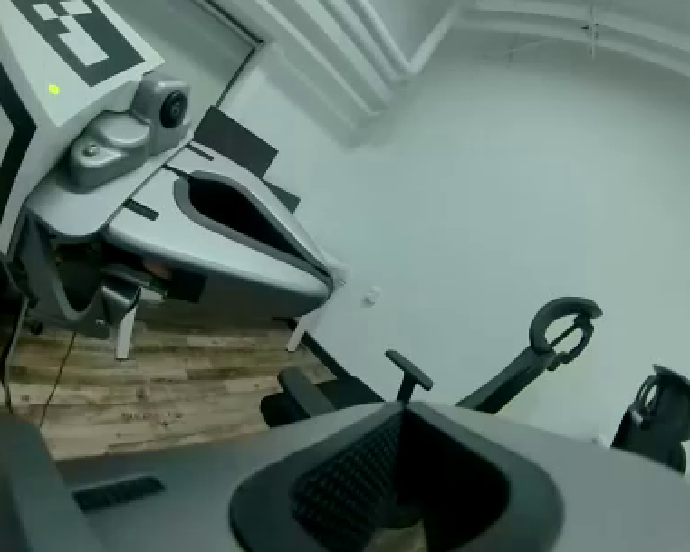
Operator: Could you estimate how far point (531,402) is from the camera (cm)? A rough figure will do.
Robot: 116 cm
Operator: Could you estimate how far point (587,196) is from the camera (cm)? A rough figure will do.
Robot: 112 cm
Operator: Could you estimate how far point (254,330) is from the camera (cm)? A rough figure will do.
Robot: 197 cm
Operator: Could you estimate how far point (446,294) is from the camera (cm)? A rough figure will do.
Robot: 157 cm
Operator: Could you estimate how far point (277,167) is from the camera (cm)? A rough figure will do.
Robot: 203 cm
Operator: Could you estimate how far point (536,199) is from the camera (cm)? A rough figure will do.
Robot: 131 cm
